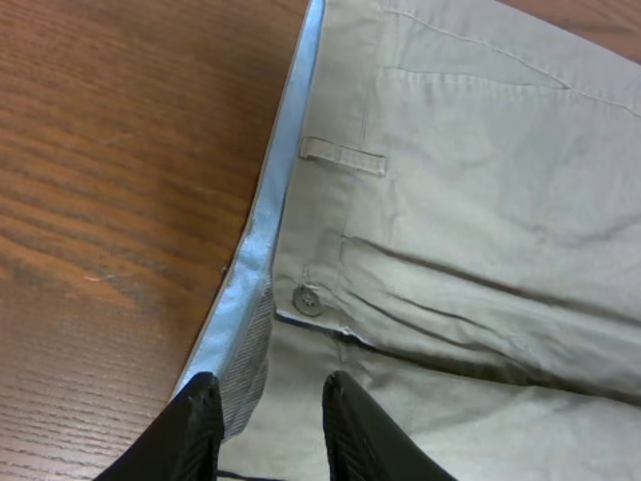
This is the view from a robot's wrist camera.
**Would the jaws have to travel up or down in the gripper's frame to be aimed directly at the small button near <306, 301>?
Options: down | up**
down

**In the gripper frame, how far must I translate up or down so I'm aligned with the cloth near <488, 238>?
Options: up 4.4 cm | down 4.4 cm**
down 4.4 cm

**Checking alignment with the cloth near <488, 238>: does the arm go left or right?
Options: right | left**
right

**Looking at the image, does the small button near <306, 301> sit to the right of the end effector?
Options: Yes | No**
Yes

